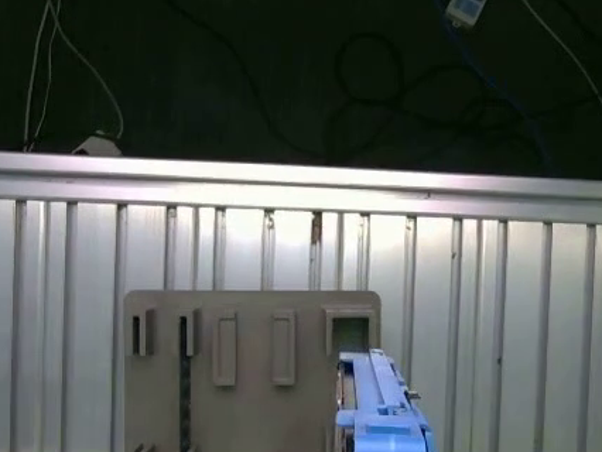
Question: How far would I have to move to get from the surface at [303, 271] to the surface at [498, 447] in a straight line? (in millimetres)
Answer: Around 227 mm, point to point.

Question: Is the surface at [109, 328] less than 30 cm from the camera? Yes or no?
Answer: no

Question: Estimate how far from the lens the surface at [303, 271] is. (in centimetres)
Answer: The depth is 46.8 cm.

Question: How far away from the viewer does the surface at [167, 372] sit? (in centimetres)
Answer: Depth: 45.3 cm.

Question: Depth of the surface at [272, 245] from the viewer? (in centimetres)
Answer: Roughly 47.4 cm.

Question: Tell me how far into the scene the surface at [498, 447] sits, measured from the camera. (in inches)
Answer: The surface at [498, 447] sits about 18.0 in away.

